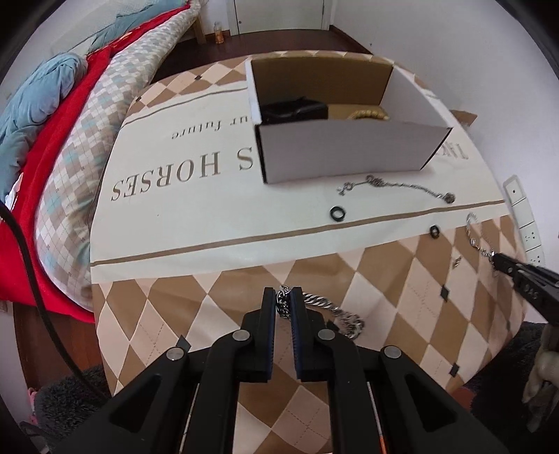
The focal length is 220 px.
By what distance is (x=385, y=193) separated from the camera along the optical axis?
188 mm

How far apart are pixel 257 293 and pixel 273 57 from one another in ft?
0.754

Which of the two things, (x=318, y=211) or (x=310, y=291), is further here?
(x=318, y=211)

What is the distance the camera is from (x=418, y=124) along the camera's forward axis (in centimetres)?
13.0

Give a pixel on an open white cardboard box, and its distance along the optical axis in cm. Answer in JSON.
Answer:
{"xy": [349, 153], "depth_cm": 16.4}

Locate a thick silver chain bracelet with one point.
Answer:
(344, 320)

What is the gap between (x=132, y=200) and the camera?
0.191 metres

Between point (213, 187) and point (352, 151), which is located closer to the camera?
point (352, 151)

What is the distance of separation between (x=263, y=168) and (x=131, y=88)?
0.478 metres

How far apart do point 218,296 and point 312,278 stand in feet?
0.245

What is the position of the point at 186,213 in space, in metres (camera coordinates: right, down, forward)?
(-0.087, -0.022, 0.184)

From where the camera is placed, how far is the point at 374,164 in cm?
18.2

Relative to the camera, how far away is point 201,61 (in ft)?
3.552

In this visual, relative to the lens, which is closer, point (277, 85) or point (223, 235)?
point (223, 235)

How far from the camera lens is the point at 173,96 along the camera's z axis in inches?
9.92

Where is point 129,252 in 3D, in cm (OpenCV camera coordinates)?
(-14.8, 1.5, 17.2)

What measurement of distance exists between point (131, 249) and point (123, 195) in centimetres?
7.2

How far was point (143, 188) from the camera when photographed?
19.6cm

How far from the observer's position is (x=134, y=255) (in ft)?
0.561
